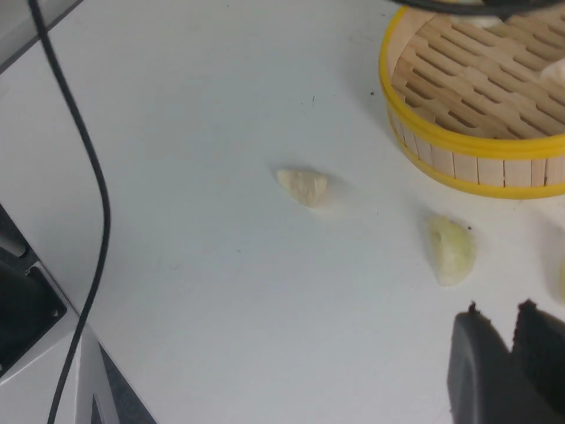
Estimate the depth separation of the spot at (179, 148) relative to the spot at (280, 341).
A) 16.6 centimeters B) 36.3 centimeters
A
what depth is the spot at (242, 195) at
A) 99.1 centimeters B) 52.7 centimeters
B
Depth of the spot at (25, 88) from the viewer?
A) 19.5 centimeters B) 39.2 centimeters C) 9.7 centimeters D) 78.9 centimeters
D
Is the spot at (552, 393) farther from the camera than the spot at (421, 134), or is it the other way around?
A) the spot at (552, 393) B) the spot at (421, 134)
B
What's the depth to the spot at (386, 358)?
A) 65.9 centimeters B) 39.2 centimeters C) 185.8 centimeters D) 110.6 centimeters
B
